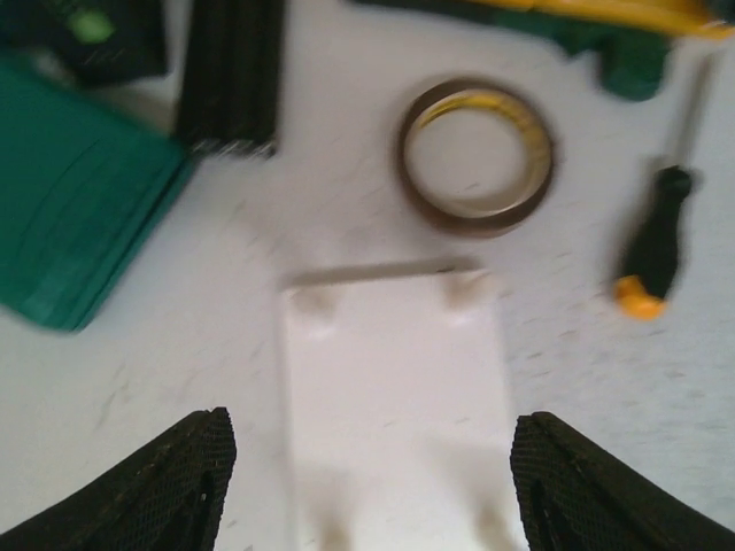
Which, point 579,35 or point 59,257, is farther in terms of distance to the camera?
point 579,35

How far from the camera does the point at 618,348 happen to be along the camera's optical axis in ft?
0.864

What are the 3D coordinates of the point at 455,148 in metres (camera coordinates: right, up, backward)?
(0.051, 0.085, -0.286)

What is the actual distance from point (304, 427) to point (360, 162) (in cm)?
16.3

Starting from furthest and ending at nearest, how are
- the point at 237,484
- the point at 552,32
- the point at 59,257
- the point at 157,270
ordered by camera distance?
the point at 552,32
the point at 157,270
the point at 237,484
the point at 59,257

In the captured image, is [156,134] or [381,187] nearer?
[156,134]

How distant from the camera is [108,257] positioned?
0.774 feet

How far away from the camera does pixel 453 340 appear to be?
0.248 metres

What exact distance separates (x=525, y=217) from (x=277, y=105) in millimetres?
163

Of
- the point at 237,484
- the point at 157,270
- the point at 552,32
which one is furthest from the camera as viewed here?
the point at 552,32

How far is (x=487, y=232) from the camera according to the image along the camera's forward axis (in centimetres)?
26.3

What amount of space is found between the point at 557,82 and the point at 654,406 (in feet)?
0.702

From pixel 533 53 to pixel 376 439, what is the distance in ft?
0.882

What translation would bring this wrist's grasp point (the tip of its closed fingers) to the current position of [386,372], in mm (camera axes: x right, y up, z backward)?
(6, -16, -150)

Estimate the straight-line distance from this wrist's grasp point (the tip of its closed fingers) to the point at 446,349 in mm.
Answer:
156

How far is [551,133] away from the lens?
0.880ft

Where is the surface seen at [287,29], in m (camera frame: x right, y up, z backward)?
(-0.059, 0.171, -0.301)

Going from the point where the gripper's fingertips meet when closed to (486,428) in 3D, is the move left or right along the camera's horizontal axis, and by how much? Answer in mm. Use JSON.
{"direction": "right", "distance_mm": 59}

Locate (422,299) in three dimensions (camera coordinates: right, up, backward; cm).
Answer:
(2.7, -1.0, -25.3)

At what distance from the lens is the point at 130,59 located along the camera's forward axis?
0.899 ft

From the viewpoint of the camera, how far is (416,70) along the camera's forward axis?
297mm

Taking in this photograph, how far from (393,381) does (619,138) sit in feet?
0.709

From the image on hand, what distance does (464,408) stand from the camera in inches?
9.43

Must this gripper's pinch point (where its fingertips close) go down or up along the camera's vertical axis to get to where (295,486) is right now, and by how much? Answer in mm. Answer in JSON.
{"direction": "down", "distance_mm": 79}

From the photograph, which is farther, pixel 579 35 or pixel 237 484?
pixel 579 35

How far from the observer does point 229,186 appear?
278 millimetres

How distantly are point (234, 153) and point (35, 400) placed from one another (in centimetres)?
18.3
